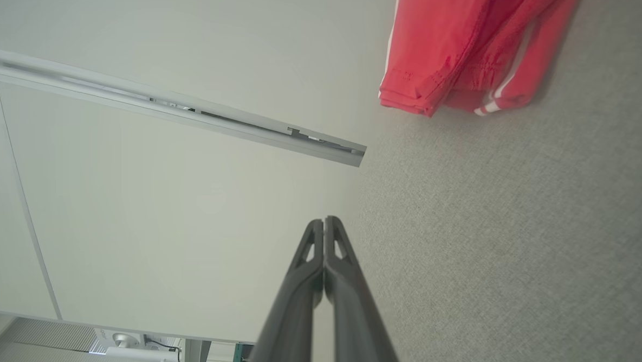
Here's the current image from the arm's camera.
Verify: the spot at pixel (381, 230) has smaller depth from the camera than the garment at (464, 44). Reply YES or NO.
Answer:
NO
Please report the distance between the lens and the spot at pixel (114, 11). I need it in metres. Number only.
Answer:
0.447
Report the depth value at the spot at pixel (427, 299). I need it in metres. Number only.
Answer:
0.231
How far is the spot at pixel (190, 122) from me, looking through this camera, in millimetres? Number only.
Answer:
558
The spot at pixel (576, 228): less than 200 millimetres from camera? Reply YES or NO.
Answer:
YES
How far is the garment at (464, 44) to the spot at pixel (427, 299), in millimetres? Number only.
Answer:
202
